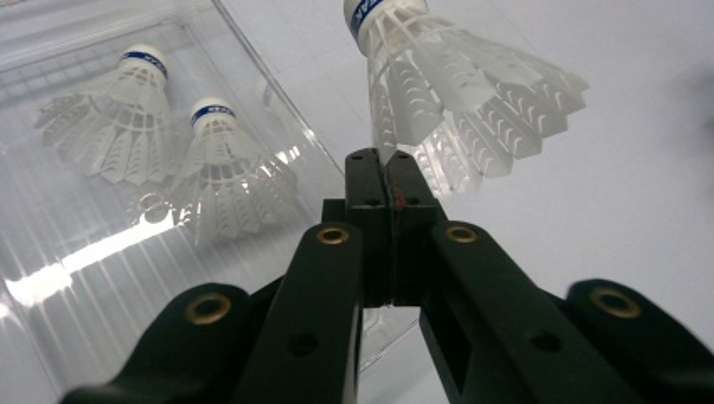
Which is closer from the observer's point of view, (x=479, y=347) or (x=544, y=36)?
(x=479, y=347)

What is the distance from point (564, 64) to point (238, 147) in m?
0.290

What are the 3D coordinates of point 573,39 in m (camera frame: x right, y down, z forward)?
(0.199, -0.150, 0.334)

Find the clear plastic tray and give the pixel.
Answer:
[76,270]

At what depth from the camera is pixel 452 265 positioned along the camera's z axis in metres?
0.071

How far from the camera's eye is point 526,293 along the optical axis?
2.48 inches

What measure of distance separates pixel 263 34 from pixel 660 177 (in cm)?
33.6

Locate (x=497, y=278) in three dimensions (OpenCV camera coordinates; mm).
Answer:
(26, 14, 67)

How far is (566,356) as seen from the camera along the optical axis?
0.051m

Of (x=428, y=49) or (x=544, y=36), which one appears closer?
(x=428, y=49)

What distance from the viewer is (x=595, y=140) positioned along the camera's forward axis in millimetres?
297

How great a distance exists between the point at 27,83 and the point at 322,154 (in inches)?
7.15

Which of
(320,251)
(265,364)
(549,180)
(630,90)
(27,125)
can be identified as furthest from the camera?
(630,90)

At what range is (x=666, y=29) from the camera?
36.5cm

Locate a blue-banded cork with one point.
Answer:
[383, 5]

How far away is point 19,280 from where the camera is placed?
0.185m

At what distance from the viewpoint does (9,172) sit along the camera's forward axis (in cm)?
20.1

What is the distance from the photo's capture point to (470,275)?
6.8 cm

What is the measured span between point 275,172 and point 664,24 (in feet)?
1.385
